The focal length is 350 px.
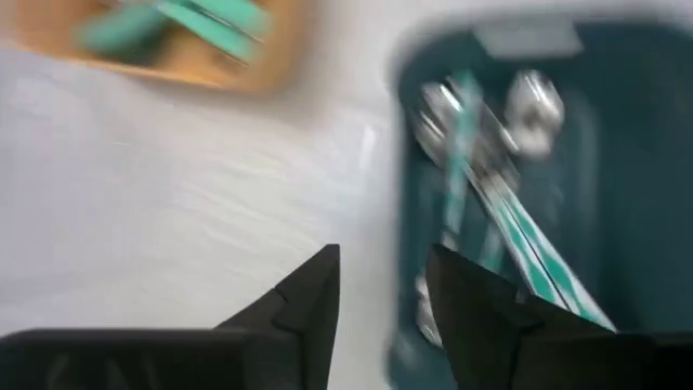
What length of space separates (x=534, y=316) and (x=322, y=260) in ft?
0.162

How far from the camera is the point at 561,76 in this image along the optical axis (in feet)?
0.694

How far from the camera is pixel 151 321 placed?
11.42 inches

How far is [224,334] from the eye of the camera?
3.4 cm

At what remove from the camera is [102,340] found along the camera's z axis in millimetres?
34

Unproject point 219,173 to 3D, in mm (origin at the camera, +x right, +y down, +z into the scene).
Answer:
(-102, -18, 278)

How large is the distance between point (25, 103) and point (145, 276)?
19.5 cm

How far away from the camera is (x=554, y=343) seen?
5.0 cm

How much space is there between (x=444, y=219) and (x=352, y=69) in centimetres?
12.7

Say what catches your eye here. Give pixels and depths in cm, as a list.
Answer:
- dark teal bin (639,141): 19.1 cm

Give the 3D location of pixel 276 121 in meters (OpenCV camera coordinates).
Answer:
(-0.054, -0.057, 0.268)

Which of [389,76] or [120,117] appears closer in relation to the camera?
[389,76]

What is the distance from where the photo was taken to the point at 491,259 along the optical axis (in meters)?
0.230

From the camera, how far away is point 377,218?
255mm

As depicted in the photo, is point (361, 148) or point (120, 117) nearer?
point (361, 148)

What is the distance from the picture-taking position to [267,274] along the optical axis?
271 millimetres

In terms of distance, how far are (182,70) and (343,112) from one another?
0.136m

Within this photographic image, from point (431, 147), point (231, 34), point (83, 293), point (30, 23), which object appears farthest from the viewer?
point (83, 293)
